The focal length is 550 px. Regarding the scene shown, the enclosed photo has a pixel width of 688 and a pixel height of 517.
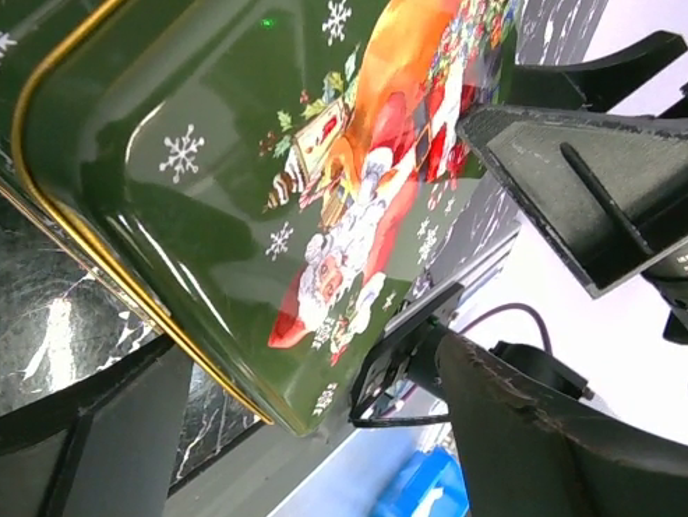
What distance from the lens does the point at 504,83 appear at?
216 mm

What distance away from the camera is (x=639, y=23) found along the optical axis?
1.957ft

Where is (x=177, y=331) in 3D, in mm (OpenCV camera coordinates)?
(-34, 15, 110)

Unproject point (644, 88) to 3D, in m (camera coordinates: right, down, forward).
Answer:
(0.330, -0.187, 0.610)

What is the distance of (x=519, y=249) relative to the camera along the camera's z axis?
29.83 inches

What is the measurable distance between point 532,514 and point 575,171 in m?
0.138

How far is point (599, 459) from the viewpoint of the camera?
0.211ft

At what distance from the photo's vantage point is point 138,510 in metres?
0.099

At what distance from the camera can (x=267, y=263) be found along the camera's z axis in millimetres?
121

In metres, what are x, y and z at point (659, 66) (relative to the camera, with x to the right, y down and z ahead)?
(0.152, -0.092, 0.267)

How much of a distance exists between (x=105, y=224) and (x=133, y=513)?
0.175 feet

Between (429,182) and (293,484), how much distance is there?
1.083ft

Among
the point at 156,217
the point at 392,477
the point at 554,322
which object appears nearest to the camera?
the point at 156,217

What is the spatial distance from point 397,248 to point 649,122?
9.4cm

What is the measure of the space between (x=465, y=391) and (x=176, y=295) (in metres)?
0.066

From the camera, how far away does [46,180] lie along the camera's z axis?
3.11 inches

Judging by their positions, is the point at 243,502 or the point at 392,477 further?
the point at 392,477

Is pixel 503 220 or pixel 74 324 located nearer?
pixel 74 324

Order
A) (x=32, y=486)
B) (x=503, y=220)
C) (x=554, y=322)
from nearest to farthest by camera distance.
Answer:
(x=32, y=486) → (x=503, y=220) → (x=554, y=322)

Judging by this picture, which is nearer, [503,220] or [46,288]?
[46,288]

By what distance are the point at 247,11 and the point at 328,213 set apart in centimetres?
5.7

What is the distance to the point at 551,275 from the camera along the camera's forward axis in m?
0.742

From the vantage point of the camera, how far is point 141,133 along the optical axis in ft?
0.259
